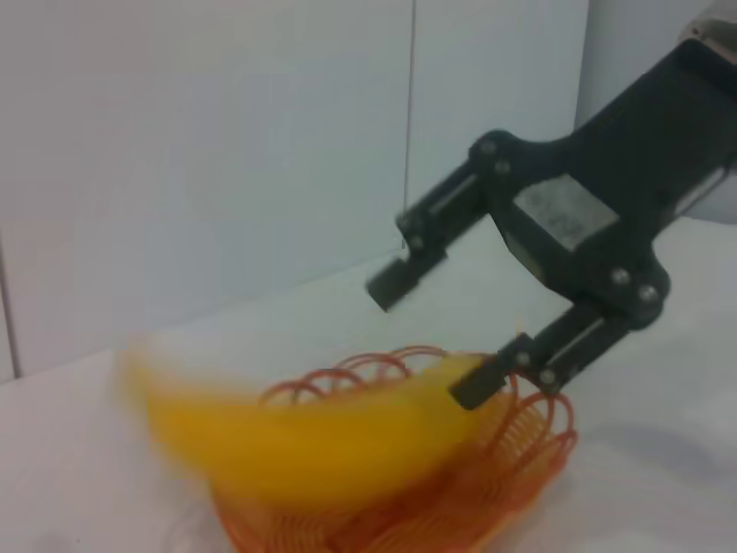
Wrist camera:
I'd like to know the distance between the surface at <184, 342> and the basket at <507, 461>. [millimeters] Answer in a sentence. The distance of the surface at <184, 342> from the basket at <507, 461> is about 252 millimetres.
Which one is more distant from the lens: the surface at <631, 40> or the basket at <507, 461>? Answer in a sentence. Out of the surface at <631, 40> and the basket at <507, 461>, the one further from the camera is the surface at <631, 40>.
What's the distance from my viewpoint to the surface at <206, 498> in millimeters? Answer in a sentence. Looking through the camera, the surface at <206, 498> is about 332 millimetres away.
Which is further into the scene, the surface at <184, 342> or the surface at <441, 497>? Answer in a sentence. Of the surface at <184, 342> and the surface at <441, 497>, the camera is farther from the surface at <184, 342>.
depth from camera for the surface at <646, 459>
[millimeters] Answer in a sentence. In this image, the depth of the surface at <646, 459> is roughly 369 millimetres.
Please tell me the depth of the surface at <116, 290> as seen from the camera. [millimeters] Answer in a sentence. From where the picture was taken, the surface at <116, 290> is about 472 millimetres away.
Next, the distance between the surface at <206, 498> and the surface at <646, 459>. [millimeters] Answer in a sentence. The distance of the surface at <206, 498> from the surface at <646, 459> is about 225 millimetres.
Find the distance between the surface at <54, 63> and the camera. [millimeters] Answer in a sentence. The estimated depth of the surface at <54, 63> from the camera is 403 millimetres.
